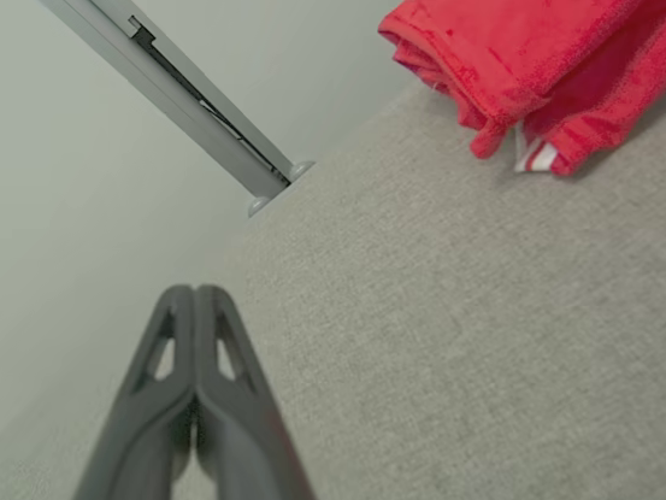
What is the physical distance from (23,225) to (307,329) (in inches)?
22.90

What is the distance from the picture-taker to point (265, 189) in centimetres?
76.5

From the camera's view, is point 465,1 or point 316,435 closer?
point 316,435

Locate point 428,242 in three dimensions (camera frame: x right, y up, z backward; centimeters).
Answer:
(4.2, 0.4, -28.9)

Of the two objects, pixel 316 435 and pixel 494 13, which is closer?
pixel 316 435

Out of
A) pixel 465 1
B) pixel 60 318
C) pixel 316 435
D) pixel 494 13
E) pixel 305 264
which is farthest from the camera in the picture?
pixel 60 318

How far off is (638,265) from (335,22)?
51.8cm

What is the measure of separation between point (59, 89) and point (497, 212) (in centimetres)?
55.5

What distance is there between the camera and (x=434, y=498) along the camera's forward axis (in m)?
0.203

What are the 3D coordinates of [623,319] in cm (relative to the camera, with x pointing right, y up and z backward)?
(9.0, -2.2, -20.9)

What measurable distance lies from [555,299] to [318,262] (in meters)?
0.139

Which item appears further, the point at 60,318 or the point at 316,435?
the point at 60,318

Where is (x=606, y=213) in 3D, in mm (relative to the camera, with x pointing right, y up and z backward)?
(97, 13, -240)

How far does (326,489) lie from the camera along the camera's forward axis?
229 millimetres

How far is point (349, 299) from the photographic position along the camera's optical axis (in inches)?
11.66

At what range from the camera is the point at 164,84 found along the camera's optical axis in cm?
66.5

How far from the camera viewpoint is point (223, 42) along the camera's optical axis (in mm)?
648

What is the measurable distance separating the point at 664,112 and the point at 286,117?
0.501 metres

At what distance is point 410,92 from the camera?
43.0cm

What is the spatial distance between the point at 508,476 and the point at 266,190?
605 millimetres

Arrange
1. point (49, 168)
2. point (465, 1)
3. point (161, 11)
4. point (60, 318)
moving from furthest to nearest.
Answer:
point (60, 318), point (49, 168), point (161, 11), point (465, 1)

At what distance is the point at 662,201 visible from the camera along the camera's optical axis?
0.755 ft

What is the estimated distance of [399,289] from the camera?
278 mm
